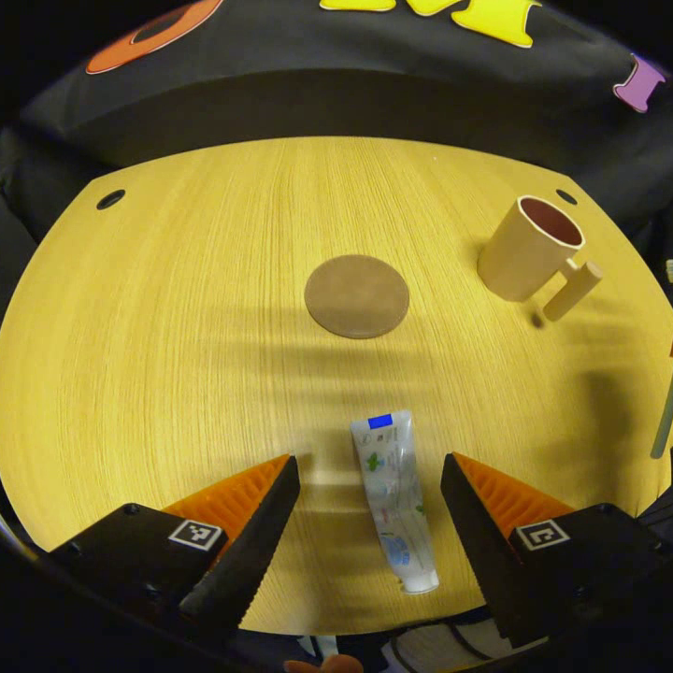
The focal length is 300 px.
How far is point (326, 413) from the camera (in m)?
0.199
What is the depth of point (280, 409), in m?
0.195
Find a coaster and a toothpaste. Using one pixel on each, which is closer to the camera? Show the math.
Coaster: at (357, 296), depth ≈ 24.3 cm
Toothpaste: at (393, 500), depth ≈ 16.9 cm
Compare the depths: 16.9 < 24.3
Answer: toothpaste
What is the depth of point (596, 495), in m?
0.199
